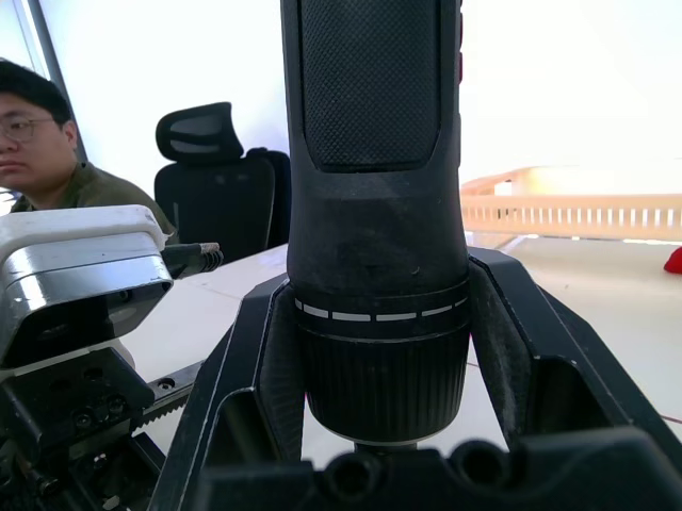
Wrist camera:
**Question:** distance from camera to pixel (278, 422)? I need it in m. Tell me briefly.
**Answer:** It's 0.067 metres away.

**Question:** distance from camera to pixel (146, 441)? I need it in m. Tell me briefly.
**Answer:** It's 0.142 metres away.

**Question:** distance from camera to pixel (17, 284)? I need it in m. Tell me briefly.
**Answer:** It's 0.098 metres away.

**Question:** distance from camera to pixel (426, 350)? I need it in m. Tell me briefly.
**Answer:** It's 0.079 metres away.

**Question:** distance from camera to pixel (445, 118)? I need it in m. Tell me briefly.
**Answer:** It's 0.072 metres away.

